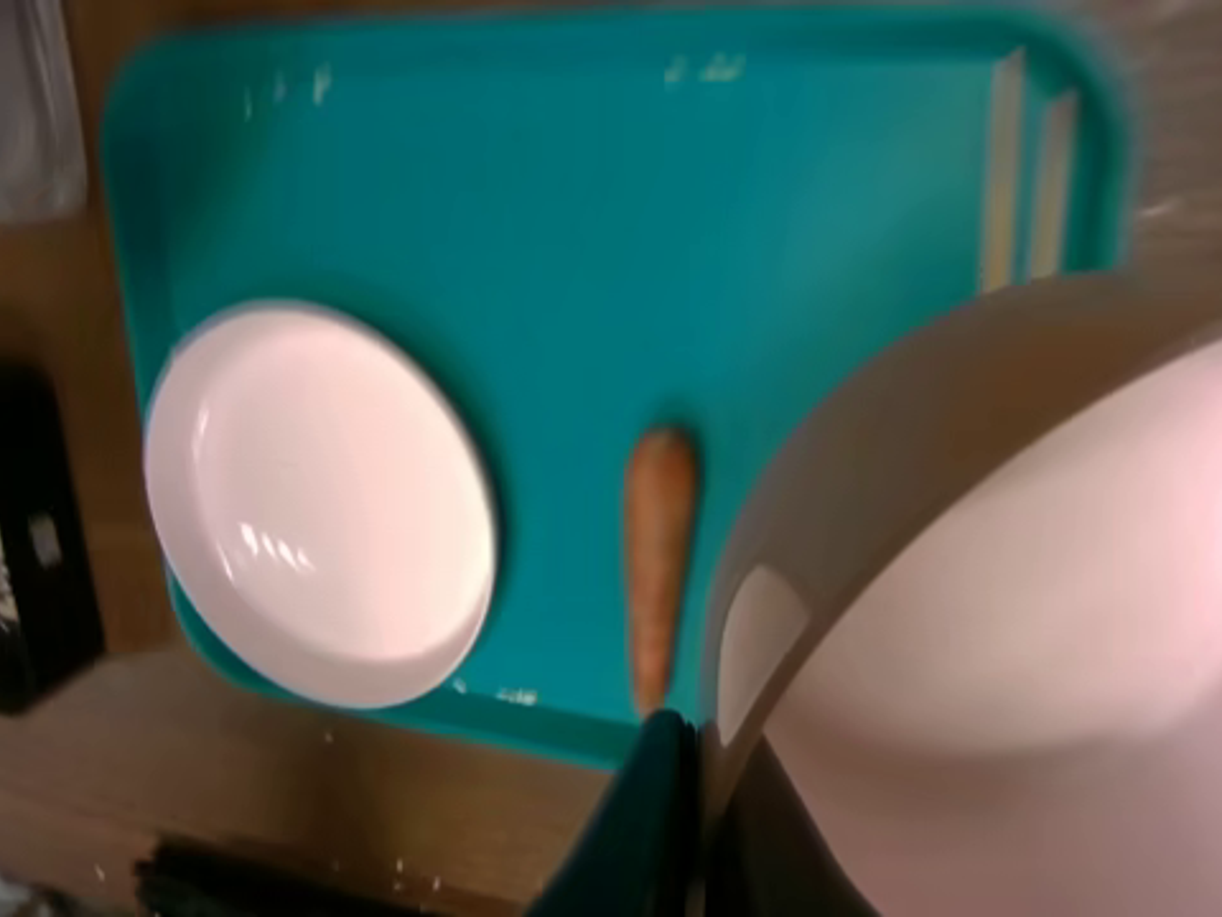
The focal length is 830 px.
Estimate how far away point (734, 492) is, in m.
0.33
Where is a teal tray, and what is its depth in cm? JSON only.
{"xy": [635, 207], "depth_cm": 31.1}
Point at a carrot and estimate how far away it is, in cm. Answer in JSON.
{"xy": [663, 469], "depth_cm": 30.8}
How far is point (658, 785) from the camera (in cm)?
7.4
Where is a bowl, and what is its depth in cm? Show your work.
Pixel: (316, 492)
Opposite edges: (173, 357), (466, 651)
Size in pixels = sqrt((466 - 173)^2 + (651 - 357)^2) = 415 px
Real size ≈ 18.5 cm
Distance from the camera = focal length * real size / size in pixels = 830 * 18.5 / 415 = 37.0 cm
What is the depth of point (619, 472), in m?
0.34
